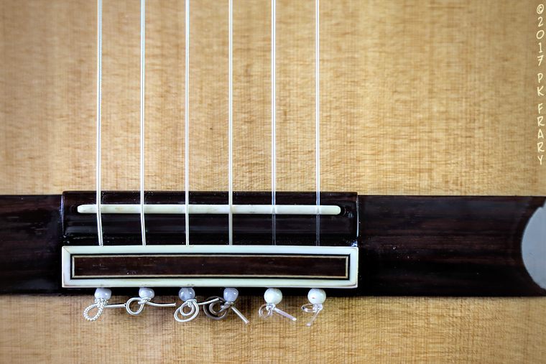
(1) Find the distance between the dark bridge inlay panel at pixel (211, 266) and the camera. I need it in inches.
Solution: Maybe 6.1 in.
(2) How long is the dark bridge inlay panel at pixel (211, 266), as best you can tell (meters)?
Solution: close to 0.075 m
